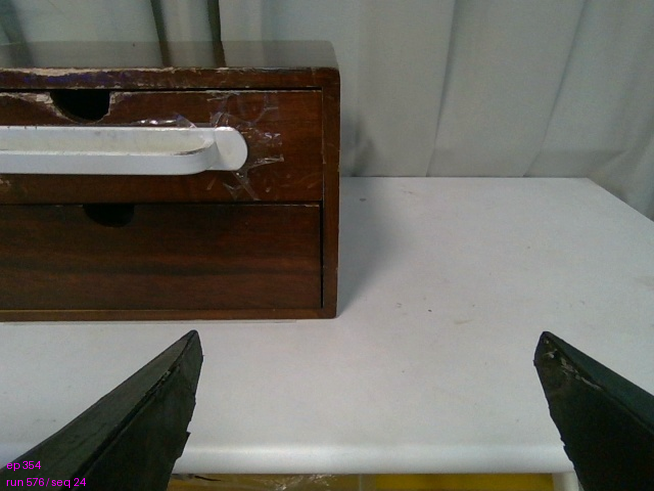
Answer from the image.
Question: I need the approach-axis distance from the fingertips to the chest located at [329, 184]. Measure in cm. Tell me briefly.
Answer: Approximately 21.0 cm.

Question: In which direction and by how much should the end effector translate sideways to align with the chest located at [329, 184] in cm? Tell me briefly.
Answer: Probably 0.7 cm to the left.

